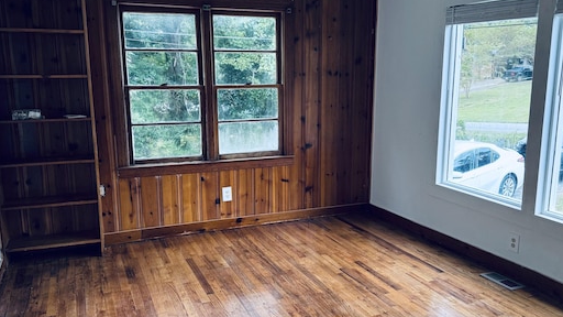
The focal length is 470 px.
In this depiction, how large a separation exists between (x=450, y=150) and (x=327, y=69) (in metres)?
1.45

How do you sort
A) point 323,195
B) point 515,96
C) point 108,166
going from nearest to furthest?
point 515,96, point 108,166, point 323,195

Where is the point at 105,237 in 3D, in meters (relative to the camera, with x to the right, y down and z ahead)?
(-1.52, 0.68, 3.99)

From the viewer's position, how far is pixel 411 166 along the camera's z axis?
4.30m

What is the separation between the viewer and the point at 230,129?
4360 mm

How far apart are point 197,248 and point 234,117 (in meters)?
1.25

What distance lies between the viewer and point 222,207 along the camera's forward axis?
4427 mm

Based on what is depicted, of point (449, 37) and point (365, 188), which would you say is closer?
point (449, 37)

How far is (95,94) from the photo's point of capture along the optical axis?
381 cm

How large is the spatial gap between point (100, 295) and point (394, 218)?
2.78m

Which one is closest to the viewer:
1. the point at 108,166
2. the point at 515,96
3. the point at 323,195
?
the point at 515,96

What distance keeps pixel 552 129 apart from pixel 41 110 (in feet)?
12.2

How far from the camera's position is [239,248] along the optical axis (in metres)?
3.96

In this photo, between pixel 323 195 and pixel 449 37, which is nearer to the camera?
pixel 449 37

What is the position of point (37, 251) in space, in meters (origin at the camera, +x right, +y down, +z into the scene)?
(-1.96, 0.75, 3.74)

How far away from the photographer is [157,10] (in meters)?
3.97

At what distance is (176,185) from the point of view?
13.8 ft

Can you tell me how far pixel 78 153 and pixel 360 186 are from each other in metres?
2.77

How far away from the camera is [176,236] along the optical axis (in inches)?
168

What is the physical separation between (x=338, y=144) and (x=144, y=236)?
210 centimetres

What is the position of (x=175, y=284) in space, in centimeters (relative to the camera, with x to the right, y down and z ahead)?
(-74, 88, 325)

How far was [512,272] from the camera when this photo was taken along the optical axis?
3297 mm

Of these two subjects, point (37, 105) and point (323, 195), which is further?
point (323, 195)
